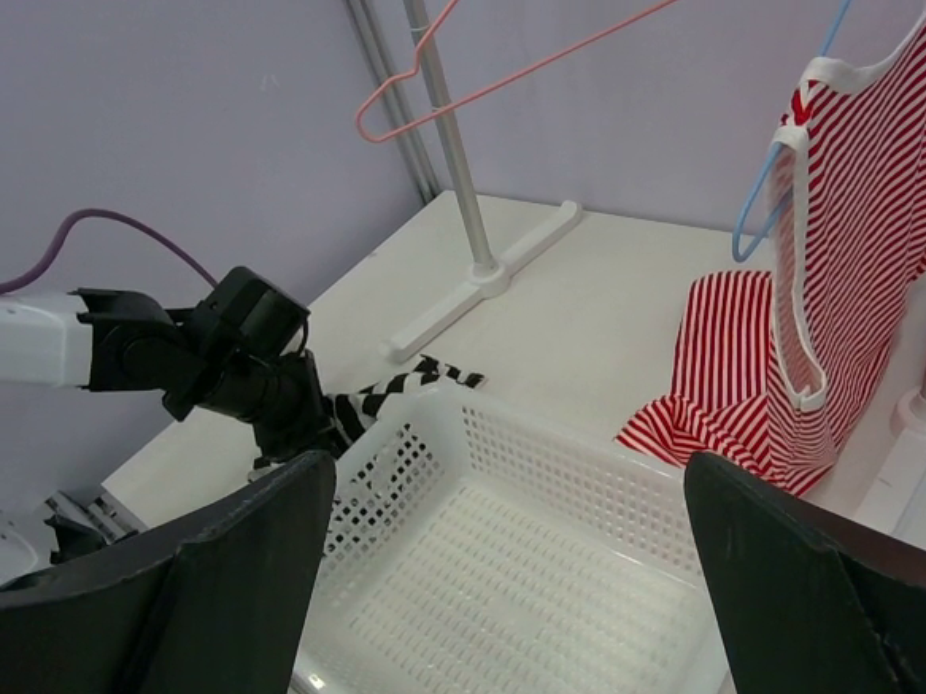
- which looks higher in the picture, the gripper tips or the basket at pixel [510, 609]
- the gripper tips
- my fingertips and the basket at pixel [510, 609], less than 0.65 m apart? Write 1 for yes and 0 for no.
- 1
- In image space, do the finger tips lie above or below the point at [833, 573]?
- above
